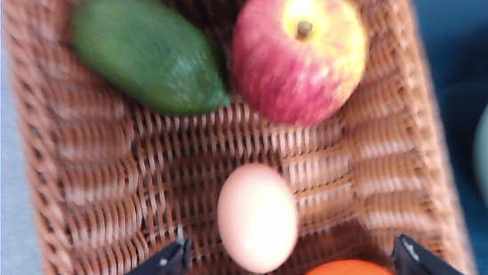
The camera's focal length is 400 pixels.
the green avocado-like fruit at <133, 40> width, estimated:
1.8 in
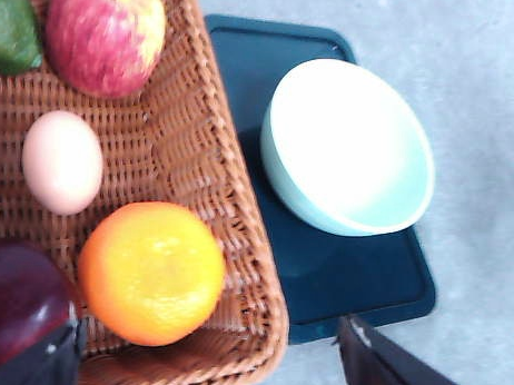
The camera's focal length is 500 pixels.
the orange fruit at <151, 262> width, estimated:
2.9 in
